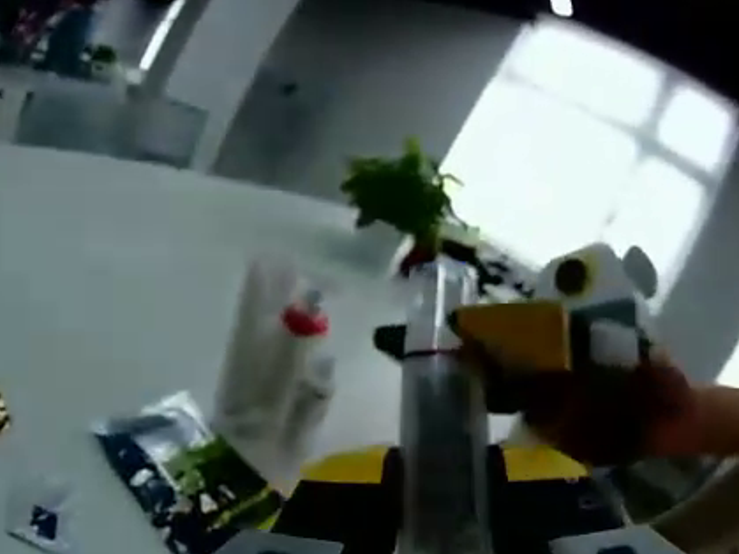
Prompt: Judge whether the spot at pixel (715,293) lies more than 10 feet away from the camera.
a) Yes
b) No
Response: b) No

Prompt: What's the straight distance from the spot at pixel (193,140) over to the spot at pixel (415,131)?
a) 5.0 feet
b) 29.4 feet
c) 9.0 feet
d) 16.3 feet
Response: a) 5.0 feet

Prompt: Estimate how far from the lens the spot at pixel (134,306) is.
a) 2.5 feet
b) 1.4 feet
c) 4.4 feet
d) 7.9 feet
Response: b) 1.4 feet

Prompt: Need the farther of the spot at pixel (193,140) and the spot at pixel (300,119) from the camera.
a) the spot at pixel (193,140)
b) the spot at pixel (300,119)
Response: b) the spot at pixel (300,119)

Prompt: Is the spot at pixel (568,202) less than 15 feet out from the lens?
a) Yes
b) No
Response: a) Yes

Prompt: Is it more than 12 feet from the camera to the spot at pixel (415,131)?
a) Yes
b) No
Response: b) No

